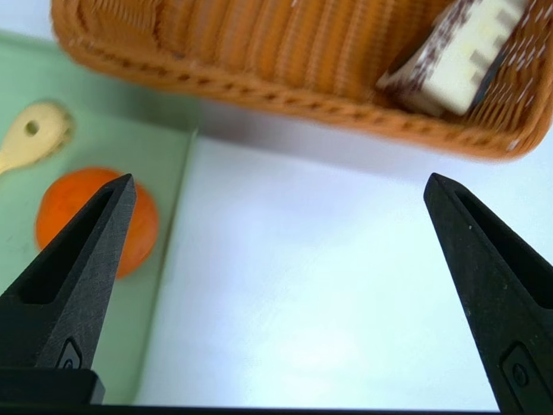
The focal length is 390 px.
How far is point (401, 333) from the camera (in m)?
0.304
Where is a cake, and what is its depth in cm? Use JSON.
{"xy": [456, 58], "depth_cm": 22.4}
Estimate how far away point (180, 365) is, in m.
0.293
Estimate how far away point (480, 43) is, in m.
0.226
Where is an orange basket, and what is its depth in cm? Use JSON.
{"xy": [314, 106], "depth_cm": 21.5}
